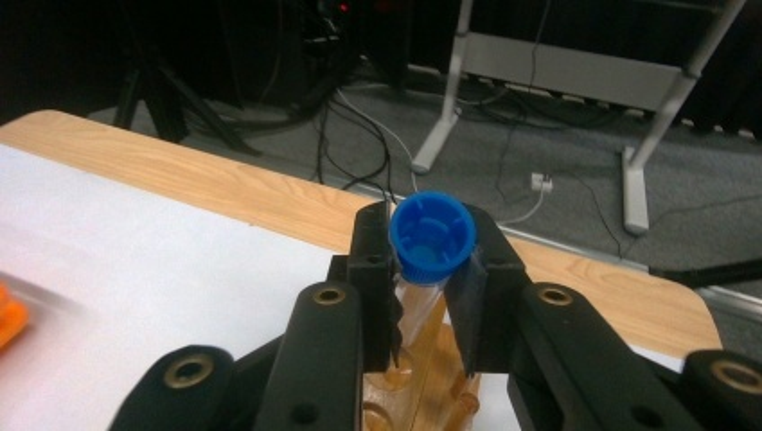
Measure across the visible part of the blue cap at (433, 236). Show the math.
True span ≈ 1.9 cm
Edge pixels: (418, 193), (448, 276)
Span in pixels = √((448 - 418)² + (276 - 193)²) = 88 px
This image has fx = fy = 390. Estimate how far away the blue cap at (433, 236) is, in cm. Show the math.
Distance = focal length × true span / span in pixels = 390 × 1.9 / 88 = 8.4 cm
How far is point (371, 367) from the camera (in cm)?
8.2
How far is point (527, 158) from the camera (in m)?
1.53
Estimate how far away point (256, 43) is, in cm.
134.2
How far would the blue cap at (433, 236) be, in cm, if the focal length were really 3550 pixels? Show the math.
Distance = focal length × true span / span in pixels = 3550 × 1.9 / 88 = 76.6 cm
